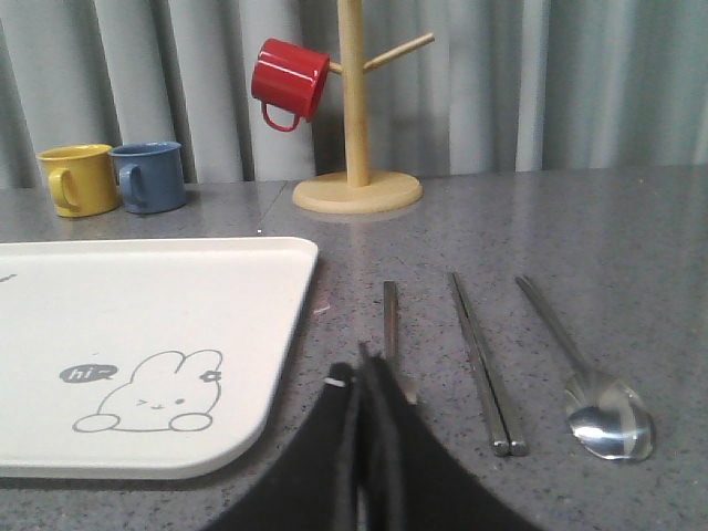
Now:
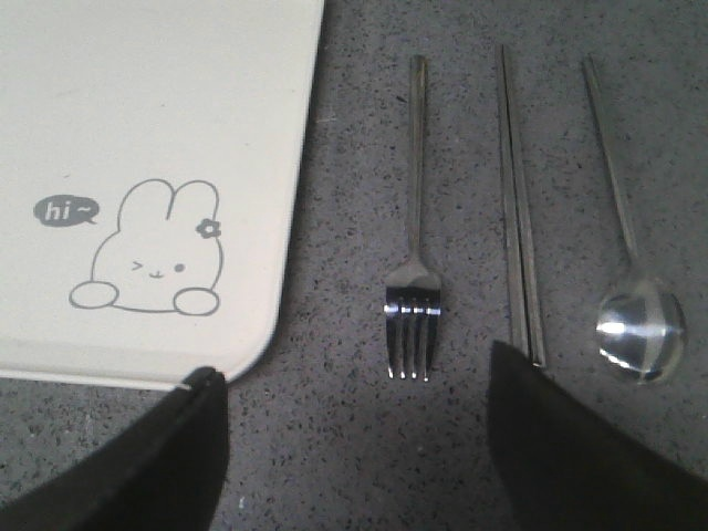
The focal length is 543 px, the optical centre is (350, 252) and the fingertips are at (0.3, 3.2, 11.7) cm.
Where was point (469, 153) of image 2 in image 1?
[435, 326]
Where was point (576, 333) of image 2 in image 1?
[551, 428]
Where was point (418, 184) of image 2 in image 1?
[394, 342]
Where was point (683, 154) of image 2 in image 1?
[611, 319]
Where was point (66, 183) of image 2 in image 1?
[93, 357]
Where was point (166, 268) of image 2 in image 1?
[167, 402]
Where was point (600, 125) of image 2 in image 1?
[539, 306]
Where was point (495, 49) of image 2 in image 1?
[447, 275]
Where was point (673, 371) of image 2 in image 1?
[651, 449]
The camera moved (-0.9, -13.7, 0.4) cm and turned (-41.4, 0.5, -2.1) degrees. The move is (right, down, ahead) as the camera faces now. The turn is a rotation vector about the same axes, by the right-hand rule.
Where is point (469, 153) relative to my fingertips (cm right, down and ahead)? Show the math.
Match in image 1: (435, 326)
Lens distortion: small
Without the rotation = (435, 326) rotated by (41.4, -0.5, 2.1) degrees = (451, -105)
Shift in y = -105 - 153 = -258 px
Pixels from centre = -105 - 252 = -357 px
Depth = (focal length × move down - pixels from centre × move ahead) / shift = (543 × (-13.7) - (-357) × 0.4) / (-258) = (-7439.1 - (-142.8)) / (-258) = -7296.3 / (-258) = 28.3 cm
Right of the camera = (x - centre x) × depth / focal length = (469 - 350) × 28.3 / 543 = 6.2 cm
Down from the camera = (y - centre y) × depth / focal length = (153 - 252) × 28.3 / 543 = -5.2 cm
Offset = (right, down, depth) - fingertips = (6.2, -5.2, 28.3) - (0.3, 3.2, 11.7) = (5.9, -8.4, 16.6) cm
Between the fingers? no
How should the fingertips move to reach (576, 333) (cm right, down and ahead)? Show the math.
Match in image 1: (551, 428)
Lens distortion: small
Without the rotation = (551, 428) rotated by (41.4, -0.5, 2.1) degrees = (553, 25)
Shift in y = 25 - 333 = -308 px
Pixels from centre = 25 - 252 = -227 px
Depth = (focal length × move down - pixels from centre × move ahead) / shift = (543 × (-13.7) - (-227) × 0.4) / (-308) = (-7439.1 - (-90.8)) / (-308) = -7348.3 / (-308) = 23.9 cm
Right of the camera = (x - centre x) × depth / focal length = (576 - 350) × 23.9 / 543 = 9.9 cm
Down from the camera = (y - centre y) × depth / focal length = (333 - 252) × 23.9 / 543 = 3.6 cm
Offset = (right, down, depth) - fingertips = (9.9, 3.6, 23.9) - (0.3, 3.2, 11.7) = (9.6, 0.4, 12.2) cm
Between the fingers? no
